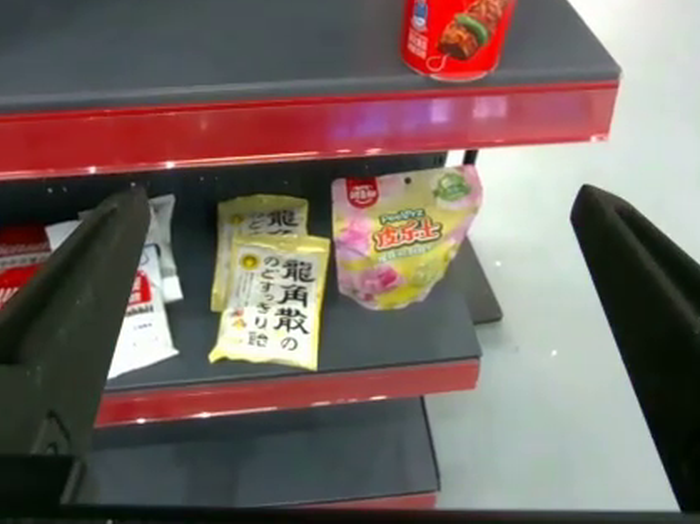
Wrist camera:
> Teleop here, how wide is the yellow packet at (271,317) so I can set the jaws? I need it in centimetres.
11.9 centimetres
